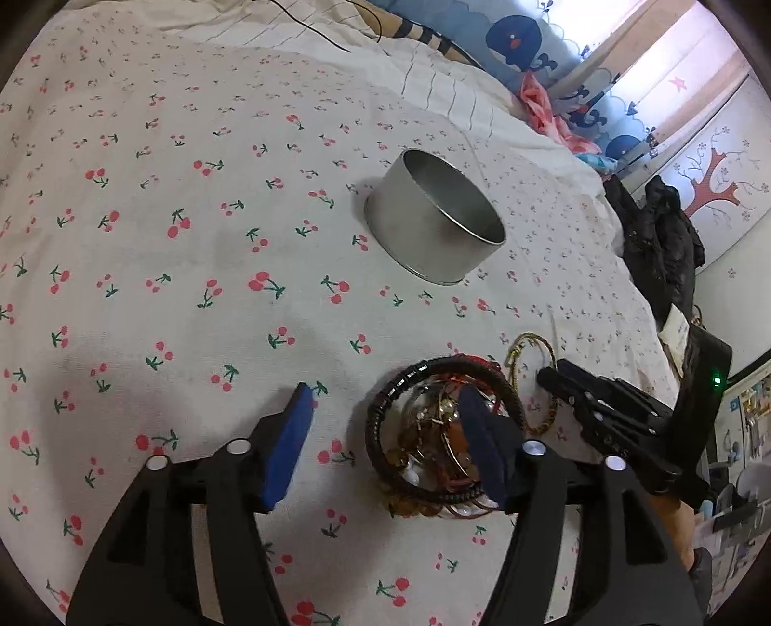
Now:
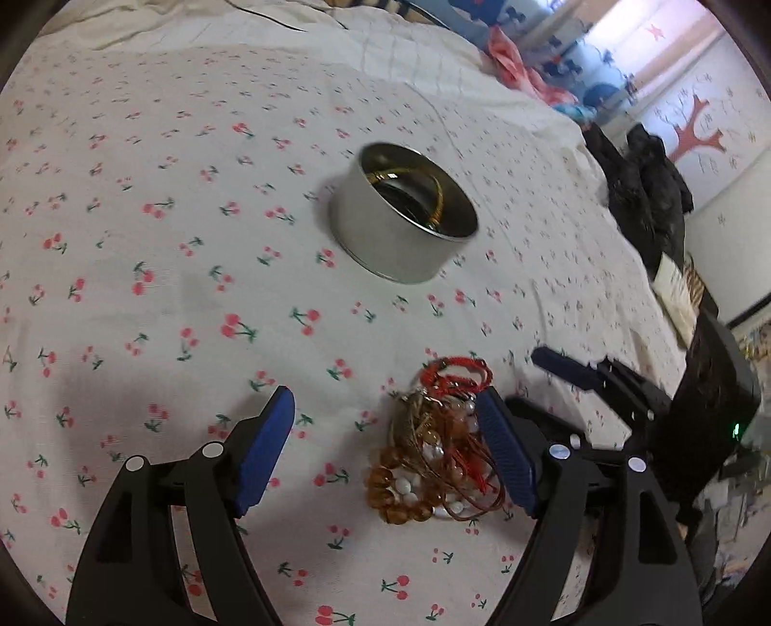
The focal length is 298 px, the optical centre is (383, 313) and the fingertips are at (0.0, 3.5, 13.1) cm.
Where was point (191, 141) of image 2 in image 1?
[245, 120]
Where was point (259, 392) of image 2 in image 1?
[278, 349]
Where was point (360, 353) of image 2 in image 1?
[383, 332]
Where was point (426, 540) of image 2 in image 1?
[431, 542]
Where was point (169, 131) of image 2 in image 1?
[225, 108]
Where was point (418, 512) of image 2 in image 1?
[427, 506]
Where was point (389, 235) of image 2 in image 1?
[424, 229]
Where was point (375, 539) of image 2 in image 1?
[377, 533]
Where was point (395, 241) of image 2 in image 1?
[428, 236]
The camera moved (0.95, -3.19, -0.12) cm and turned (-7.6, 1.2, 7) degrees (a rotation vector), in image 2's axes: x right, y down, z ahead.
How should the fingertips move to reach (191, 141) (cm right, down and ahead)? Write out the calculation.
Match in image 1: (245, 120)
Lens distortion: significant, but it mostly cancels in the depth
Corrected for the turn = (245, 120) rotated by (7.6, -1.2, -7) degrees = (195, 77)
Disparity in y = 77 - 141 = -64 px
Pixels from centre = 77 - 313 = -236 px
Depth = (focal length · move down - pixels from centre · move ahead) / disparity = (298 · (-3.19) - (-236) · (-0.12)) / (-64) = (-950.62 - 28.32) / (-64) = -978.94 / (-64) = 15.3 cm
Right of the camera ≈ -13.8 cm
Down from the camera ≈ -12.3 cm
Offset = (right, down, depth) - fingertips = (-13.8, -12.3, 15.3) - (0.0, 3.5, 13.1) = (-13.8, -15.8, 2.2) cm
Would closing now pinch that exact spot? no
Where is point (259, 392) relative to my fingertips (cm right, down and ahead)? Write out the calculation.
Match in image 1: (278, 349)
Lens distortion: small
Corrected for the turn = (278, 349) rotated by (7.6, -1.2, -7) degrees = (275, 322)
Disparity in y = 322 - 392 = -70 px
Pixels from centre = 322 - 313 = 9 px
Depth = (focal length · move down - pixels from centre · move ahead) / disparity = (298 · (-3.19) - 9 · (-0.12)) / (-70) = (-950.62 - (-1.08)) / (-70) = -949.54 / (-70) = 13.6 cm
Right of the camera ≈ -6.2 cm
Down from the camera ≈ 3.9 cm
Offset = (right, down, depth) - fingertips = (-6.2, 3.9, 13.6) - (0.0, 3.5, 13.1) = (-6.2, 0.4, 0.5) cm
Would closing now pinch that exact spot? no
